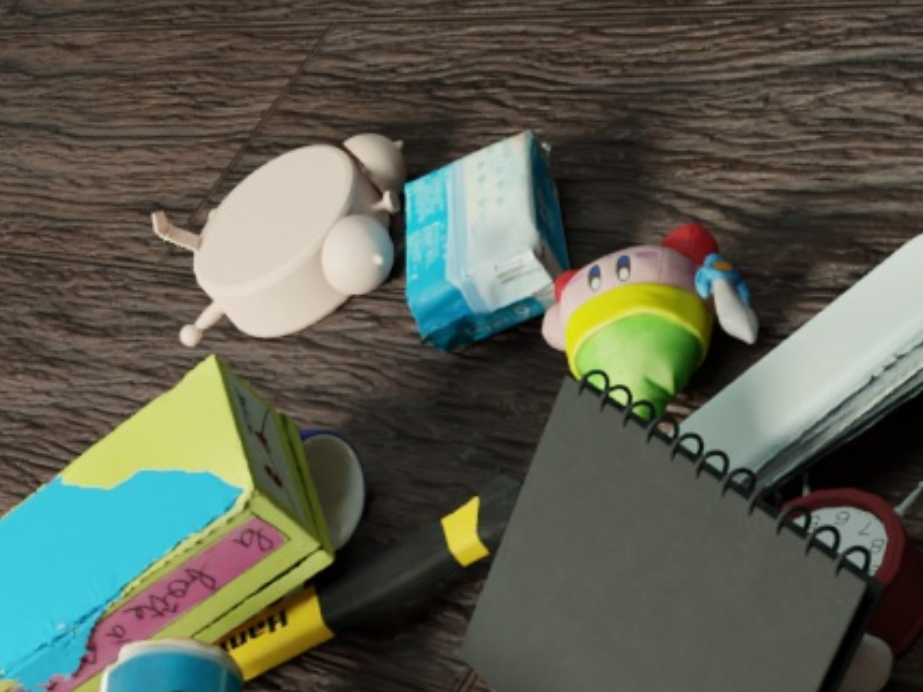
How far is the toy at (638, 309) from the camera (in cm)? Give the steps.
Opposite edges: (572, 376), (725, 260)
True size ~ 10.3 cm
Size in pixels = sqrt((725 - 572)**2 + (376 - 260)**2) = 192 px
Focal length ~ 1970 px
Depth = focal length * true size / size in pixels = 1970 * 10.3 / 192 = 105.7 cm
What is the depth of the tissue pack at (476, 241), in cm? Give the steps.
Opposite edges: (486, 146), (486, 338)
True size ~ 11.6 cm
Size in pixels = 338 - 146 = 192 px
Depth = focal length * true size / size in pixels = 1970 * 11.6 / 192 = 119.0 cm
